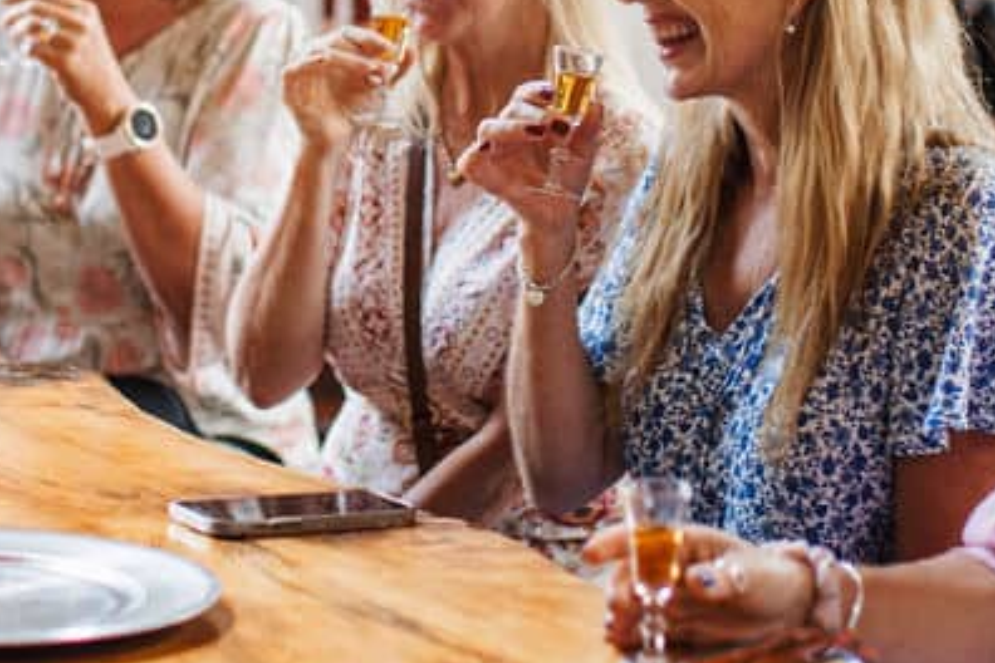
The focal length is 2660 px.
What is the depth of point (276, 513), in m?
2.123
